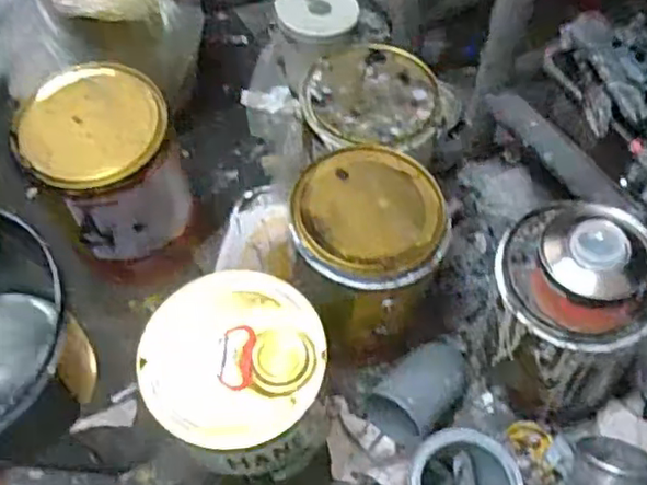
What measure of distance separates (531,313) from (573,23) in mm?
354

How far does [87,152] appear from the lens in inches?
29.24

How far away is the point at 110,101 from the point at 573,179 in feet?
1.764

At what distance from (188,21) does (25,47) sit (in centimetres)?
23.8

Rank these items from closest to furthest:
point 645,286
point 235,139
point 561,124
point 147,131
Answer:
1. point 645,286
2. point 147,131
3. point 561,124
4. point 235,139

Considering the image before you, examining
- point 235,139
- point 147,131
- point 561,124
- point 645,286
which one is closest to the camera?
point 645,286

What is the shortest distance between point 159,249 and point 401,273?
33.6 cm

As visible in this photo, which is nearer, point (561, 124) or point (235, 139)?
point (561, 124)

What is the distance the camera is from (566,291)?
0.619 metres

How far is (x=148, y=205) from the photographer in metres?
0.848

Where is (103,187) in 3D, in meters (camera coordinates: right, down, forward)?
(-0.220, -0.055, 0.721)

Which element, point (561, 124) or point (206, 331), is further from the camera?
point (561, 124)

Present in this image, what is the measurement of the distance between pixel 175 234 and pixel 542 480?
519 mm

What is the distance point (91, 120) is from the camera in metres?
0.750

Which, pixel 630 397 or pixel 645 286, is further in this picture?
pixel 630 397

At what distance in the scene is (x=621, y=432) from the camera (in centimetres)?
77.5

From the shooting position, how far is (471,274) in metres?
0.928

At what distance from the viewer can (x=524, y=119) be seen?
2.843ft

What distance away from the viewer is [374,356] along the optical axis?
804mm

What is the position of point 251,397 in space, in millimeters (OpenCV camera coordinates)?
(-63, 136, 616)

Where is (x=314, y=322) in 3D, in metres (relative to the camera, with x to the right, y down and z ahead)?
(-0.008, 0.073, 0.642)

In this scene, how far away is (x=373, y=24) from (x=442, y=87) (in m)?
0.137

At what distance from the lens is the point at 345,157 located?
0.736m
